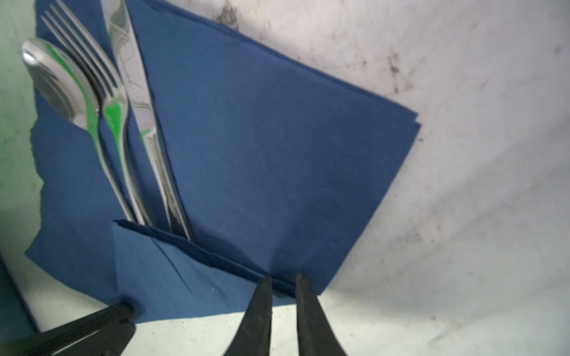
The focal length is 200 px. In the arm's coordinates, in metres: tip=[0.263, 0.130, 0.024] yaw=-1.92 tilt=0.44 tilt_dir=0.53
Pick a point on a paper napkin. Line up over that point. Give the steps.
Paper napkin: pixel (278, 154)
Going straight down, the gripper lands at: (281, 282)
Offset right in the image ≈ -0.002 m
Offset up in the image ≈ 0.058 m
Image right, in the arm's axes = (cos(yaw), sin(yaw)) = (cos(-1.92), sin(-1.92)) = (-0.342, -0.940)
Image up, in the arm's axes = (-sin(yaw), cos(yaw)) = (0.940, -0.342)
Move = offset right · image right + offset up · image up = -0.002 · (-0.342, -0.940) + 0.058 · (0.940, -0.342) = (0.055, -0.018) m
New position = tip + move = (0.263, 0.130) + (0.055, -0.018) = (0.318, 0.112) m
Length of the move = √(0.055² + (-0.018)²) = 0.058 m
Lined up before the move (within 0.02 m)? 0.058 ≥ 0.02, so no
